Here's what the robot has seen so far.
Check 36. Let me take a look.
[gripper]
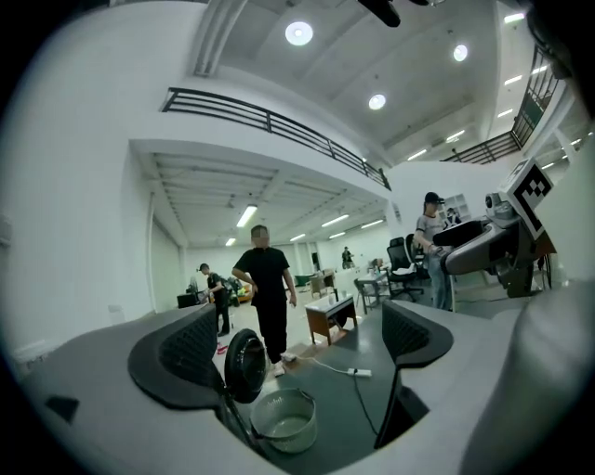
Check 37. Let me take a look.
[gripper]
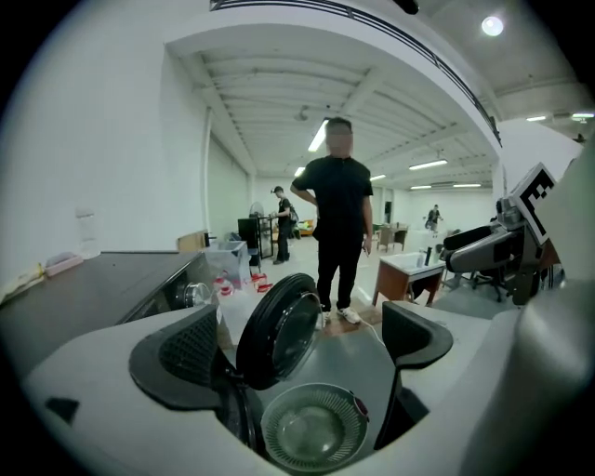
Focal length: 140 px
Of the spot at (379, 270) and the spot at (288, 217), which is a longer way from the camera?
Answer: The spot at (288, 217).
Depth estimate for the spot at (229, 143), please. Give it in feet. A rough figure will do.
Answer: About 8 feet.
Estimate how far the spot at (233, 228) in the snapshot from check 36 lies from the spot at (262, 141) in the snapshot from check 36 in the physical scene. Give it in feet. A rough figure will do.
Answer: About 11 feet.
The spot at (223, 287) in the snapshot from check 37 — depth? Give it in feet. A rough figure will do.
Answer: About 3 feet.
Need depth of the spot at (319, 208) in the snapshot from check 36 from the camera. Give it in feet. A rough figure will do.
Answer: About 14 feet.
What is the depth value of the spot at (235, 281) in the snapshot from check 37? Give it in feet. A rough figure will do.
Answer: About 5 feet.
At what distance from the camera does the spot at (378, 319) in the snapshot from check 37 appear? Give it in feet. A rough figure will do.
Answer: About 4 feet.
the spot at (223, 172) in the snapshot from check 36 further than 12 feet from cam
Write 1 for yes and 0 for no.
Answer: 0
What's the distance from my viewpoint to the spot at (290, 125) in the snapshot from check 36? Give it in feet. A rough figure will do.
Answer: About 7 feet.
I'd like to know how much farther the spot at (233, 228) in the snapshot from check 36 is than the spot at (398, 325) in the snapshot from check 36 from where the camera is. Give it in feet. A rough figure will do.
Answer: About 14 feet.
